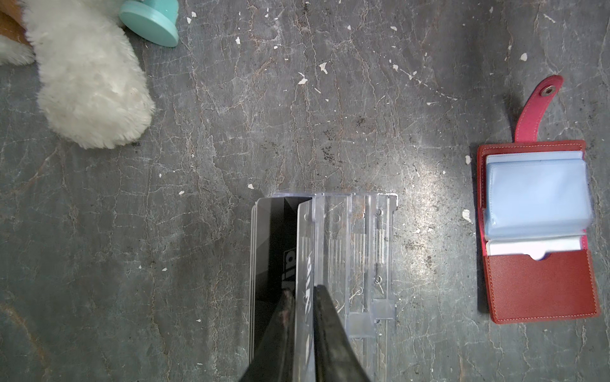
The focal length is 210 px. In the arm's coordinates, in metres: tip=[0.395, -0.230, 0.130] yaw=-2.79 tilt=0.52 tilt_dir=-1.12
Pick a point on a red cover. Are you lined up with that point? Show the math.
Red cover: pixel (547, 289)
Where the gripper would land: (308, 242)
Error right in the image ≈ 0.231 m
Error up in the image ≈ -0.043 m
Image right, in the arm's axes = (cos(yaw), sin(yaw)) = (cos(-2.79), sin(-2.79)) = (-0.939, -0.344)
Image up, in the arm's axes = (-sin(yaw), cos(yaw)) = (0.344, -0.939)
Move = error right × image right + error up × image up = 0.231 × (-0.939, -0.344) + (-0.043) × (0.344, -0.939) = (-0.232, -0.039) m
Target = tip + move = (0.395, -0.230) + (-0.232, -0.039) = (0.163, -0.269) m
Distance to move = √((-0.232)² + (-0.039)²) = 0.235 m
Lined up (within 0.02 m)? 0.235 ≥ 0.02, so no
